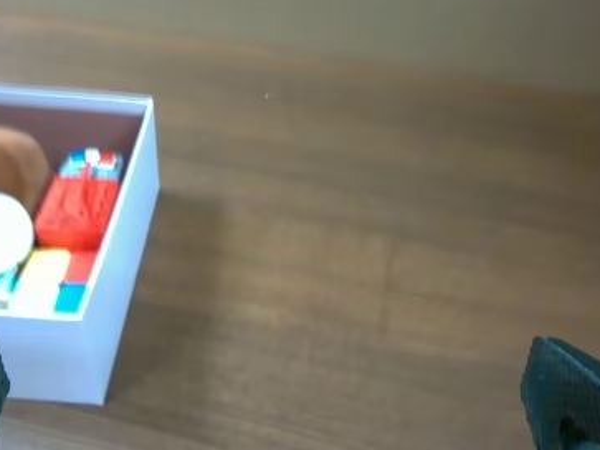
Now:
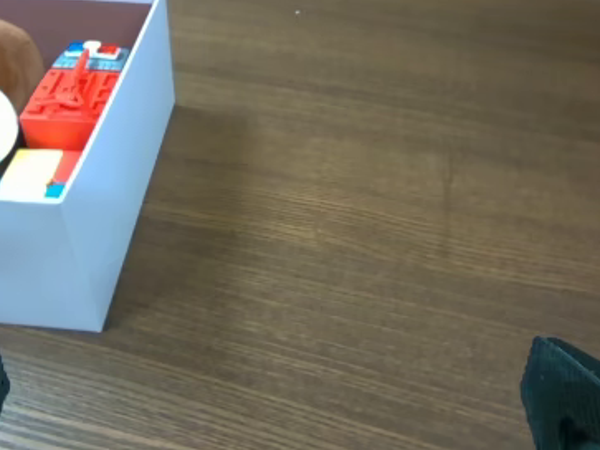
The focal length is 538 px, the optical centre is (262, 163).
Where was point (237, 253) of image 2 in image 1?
[213, 332]
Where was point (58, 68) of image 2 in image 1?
[65, 179]
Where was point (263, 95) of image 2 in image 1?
[236, 180]
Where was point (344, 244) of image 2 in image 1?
[302, 322]
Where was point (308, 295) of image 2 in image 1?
[271, 369]
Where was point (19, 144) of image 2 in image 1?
[33, 247]
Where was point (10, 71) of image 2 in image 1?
[22, 179]
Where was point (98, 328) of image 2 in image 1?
[100, 402]
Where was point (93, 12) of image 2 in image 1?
[92, 120]
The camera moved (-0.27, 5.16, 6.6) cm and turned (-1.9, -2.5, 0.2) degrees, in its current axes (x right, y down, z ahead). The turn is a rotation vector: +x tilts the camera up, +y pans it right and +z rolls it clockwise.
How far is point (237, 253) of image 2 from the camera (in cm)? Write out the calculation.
Same point in image 1: (213, 332)
Lens distortion: small
Corrected for the turn = (213, 332) rotated by (1.9, 2.5, -0.2) degrees = (238, 312)
Disparity in y = 312 - 253 = 59 px
Pixels from centre = 312 - 163 = 149 px
Depth = (focal length · move down - pixels from centre · move ahead) / disparity = (538 · 5.16 - 149 · 6.6) / 59 = (2776.08 - 983.4) / 59 = 1792.68 / 59 = 30.4 cm
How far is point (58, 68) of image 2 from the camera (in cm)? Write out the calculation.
Same point in image 1: (65, 179)
Lens distortion: small
Corrected for the turn = (65, 179) rotated by (1.9, 2.5, -0.2) degrees = (91, 162)
Disparity in y = 162 - 68 = 94 px
Pixels from centre = 162 - 163 = -1 px
Depth = (focal length · move down - pixels from centre · move ahead) / disparity = (538 · 5.16 - (-1) · 6.6) / 94 = (2776.08 - (-6.6)) / 94 = 2782.68 / 94 = 29.6 cm
